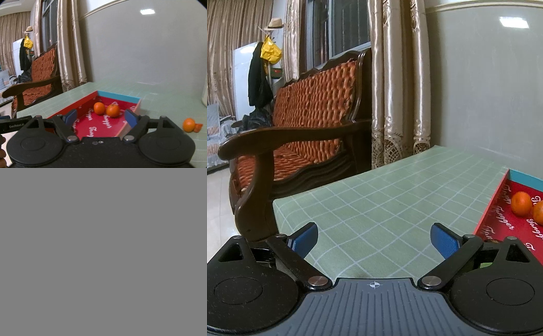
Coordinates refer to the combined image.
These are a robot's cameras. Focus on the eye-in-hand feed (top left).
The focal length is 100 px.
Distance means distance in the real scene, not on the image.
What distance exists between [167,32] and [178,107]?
13.39 inches

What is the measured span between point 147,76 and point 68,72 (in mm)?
539

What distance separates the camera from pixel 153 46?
0.394 m

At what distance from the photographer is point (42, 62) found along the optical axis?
1.103m

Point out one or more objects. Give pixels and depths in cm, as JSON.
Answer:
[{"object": "red box", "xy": [82, 105], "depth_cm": 30.6}, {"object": "table", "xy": [155, 90], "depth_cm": 45.4}]

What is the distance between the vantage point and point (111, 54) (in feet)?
1.884

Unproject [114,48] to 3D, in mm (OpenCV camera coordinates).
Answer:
(81, -237, 549)

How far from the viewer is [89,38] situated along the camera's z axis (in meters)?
0.655

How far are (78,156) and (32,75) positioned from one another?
2.216m

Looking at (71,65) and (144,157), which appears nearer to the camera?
(144,157)

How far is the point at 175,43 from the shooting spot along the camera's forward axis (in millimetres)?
313

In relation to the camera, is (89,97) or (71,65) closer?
(89,97)

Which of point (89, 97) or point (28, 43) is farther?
point (28, 43)

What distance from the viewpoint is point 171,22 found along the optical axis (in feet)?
0.930

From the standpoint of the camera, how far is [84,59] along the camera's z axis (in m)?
0.755

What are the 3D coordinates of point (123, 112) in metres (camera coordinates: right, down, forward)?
(0.072, 0.081, 0.301)

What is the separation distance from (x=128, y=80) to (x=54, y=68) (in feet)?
2.121

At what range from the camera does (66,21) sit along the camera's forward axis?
57.4cm
